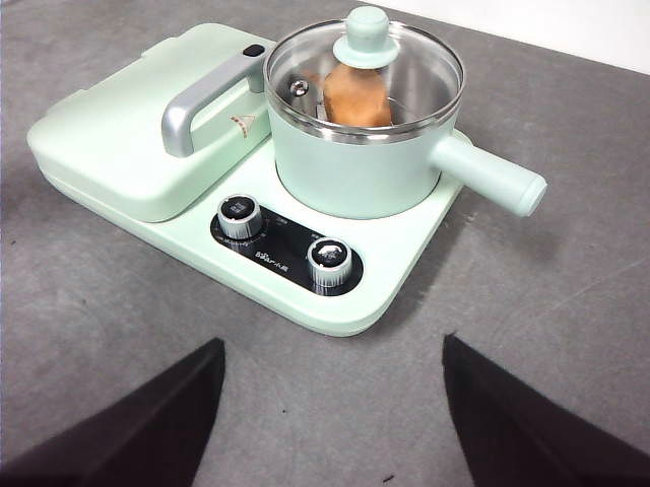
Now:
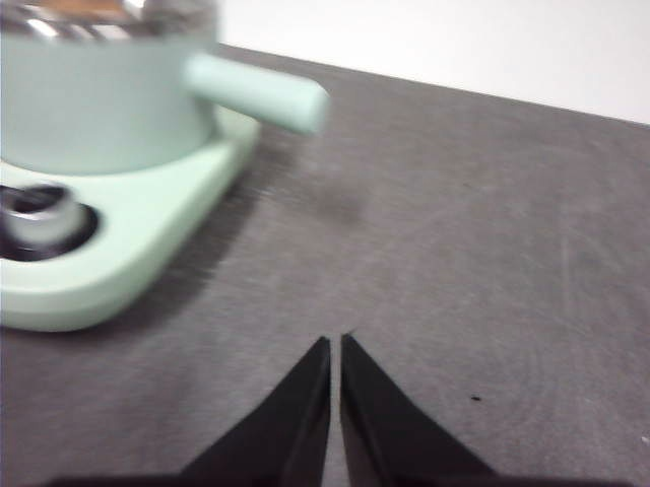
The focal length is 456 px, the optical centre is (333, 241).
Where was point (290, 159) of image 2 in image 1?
hidden
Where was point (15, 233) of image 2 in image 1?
[318, 276]
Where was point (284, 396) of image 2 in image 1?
on the gripper
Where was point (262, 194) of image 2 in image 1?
[467, 219]
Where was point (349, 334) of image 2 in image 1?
[529, 374]
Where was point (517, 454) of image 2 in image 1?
out of view
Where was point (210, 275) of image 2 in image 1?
[422, 297]
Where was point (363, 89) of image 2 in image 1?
[584, 88]
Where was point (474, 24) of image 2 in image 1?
out of view
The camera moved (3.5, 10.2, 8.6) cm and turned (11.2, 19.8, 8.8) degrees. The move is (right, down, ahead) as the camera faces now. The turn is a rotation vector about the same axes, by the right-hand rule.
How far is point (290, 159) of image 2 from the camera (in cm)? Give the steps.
Same point in image 1: hidden, so can't triangulate
Estimated depth ≈ 43.7 cm
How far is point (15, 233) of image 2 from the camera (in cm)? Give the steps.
Same point in image 1: (318, 276)
Lens distortion: small
With the camera's turn undone = (318, 276) rotated by (-11.2, -19.8, -8.8) degrees = (162, 390)
Shift in y = 390 - 233 = 157 px
Pixels from centre = 390 - 241 = 149 px
Depth = (focal length * move down - pixels from centre * move ahead) / shift = (456 * 10.2 - 149 * 8.6) / 157 = (4651.2 - 1281.4) / 157 = 3369.8 / 157 = 21.5 cm
